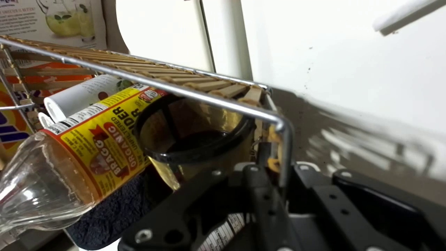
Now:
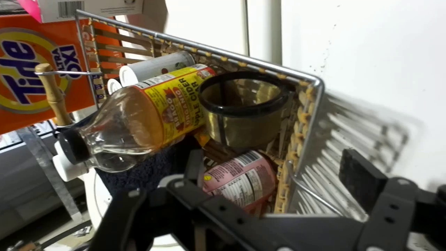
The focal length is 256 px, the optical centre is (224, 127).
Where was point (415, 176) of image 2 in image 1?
hidden
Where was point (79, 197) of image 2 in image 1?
hidden
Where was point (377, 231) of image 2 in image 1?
on the gripper
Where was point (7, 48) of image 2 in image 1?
out of view
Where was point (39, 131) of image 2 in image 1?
hidden
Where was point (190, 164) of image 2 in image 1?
on the gripper
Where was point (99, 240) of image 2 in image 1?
on the gripper
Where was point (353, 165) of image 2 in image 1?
on the gripper
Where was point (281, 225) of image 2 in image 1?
on the gripper
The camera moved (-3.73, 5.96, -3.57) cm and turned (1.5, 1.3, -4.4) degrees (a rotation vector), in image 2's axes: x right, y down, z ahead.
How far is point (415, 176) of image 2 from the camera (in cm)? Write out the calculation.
Same point in image 1: hidden, so can't triangulate
Estimated depth ≈ 24.8 cm
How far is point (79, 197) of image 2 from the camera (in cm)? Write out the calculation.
Same point in image 1: hidden, so can't triangulate
Estimated depth ≈ 88.7 cm
